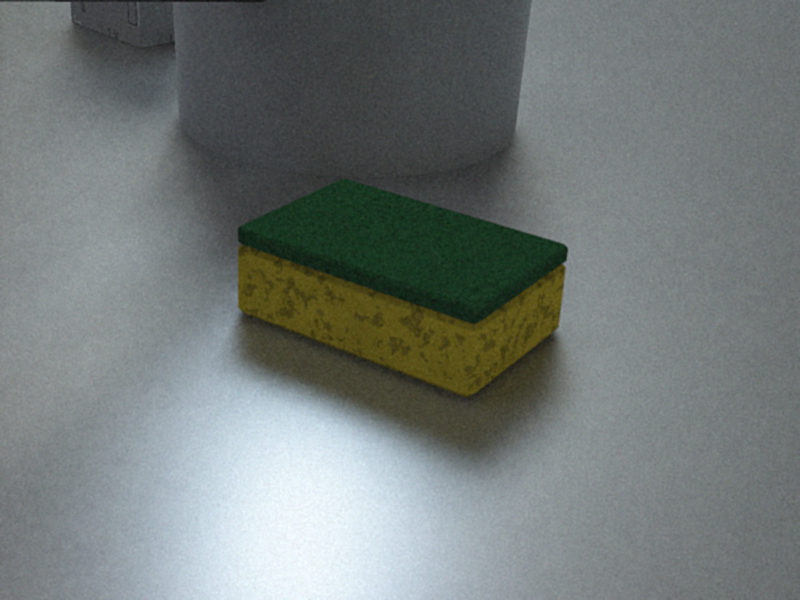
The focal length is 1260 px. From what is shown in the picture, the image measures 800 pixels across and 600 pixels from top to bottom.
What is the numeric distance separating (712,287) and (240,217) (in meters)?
0.185

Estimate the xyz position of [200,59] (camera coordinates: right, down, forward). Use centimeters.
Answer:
(-8.8, -10.6, 55.5)

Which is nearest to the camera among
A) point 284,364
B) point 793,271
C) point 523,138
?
point 284,364

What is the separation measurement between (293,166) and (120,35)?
22.5cm

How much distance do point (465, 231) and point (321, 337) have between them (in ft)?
0.197

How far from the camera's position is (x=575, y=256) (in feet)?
1.591

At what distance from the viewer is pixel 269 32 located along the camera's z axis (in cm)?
52.5

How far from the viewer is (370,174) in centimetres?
54.9

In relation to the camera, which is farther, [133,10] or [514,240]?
[133,10]

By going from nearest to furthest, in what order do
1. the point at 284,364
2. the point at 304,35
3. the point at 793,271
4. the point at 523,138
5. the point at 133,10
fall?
the point at 284,364, the point at 793,271, the point at 304,35, the point at 523,138, the point at 133,10

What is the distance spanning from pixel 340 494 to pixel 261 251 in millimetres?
106

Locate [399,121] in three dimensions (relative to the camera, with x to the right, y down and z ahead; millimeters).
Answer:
(0, -76, 540)

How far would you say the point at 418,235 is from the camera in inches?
16.36

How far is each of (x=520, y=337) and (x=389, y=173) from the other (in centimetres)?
16.9

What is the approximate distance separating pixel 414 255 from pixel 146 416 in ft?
0.322

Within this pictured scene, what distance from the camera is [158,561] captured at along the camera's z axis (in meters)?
0.309

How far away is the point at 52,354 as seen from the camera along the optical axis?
0.397m

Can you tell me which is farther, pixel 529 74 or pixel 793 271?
pixel 529 74

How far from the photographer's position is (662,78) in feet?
2.333

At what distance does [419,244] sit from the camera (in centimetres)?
40.9

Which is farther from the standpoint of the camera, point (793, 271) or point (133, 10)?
point (133, 10)

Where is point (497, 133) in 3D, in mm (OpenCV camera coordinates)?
(45, -77, 580)

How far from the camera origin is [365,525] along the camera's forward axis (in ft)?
1.069
